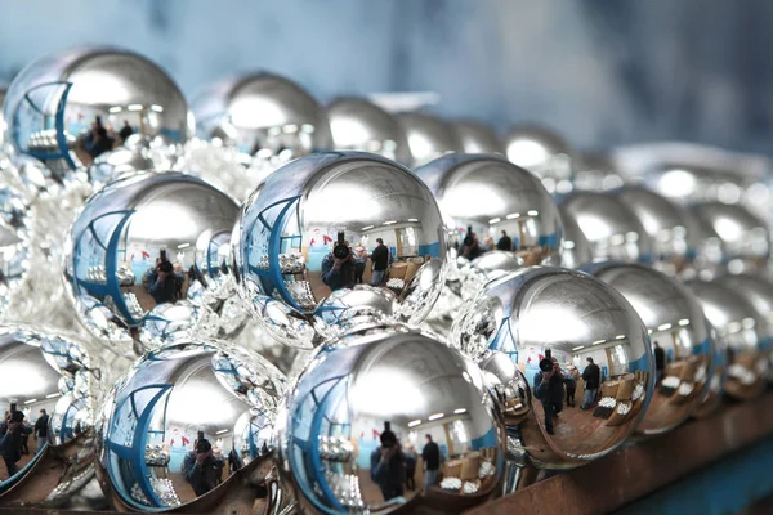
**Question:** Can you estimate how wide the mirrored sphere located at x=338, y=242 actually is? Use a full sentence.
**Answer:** Width-wise, the mirrored sphere located at x=338, y=242 comes in at 80 mm.

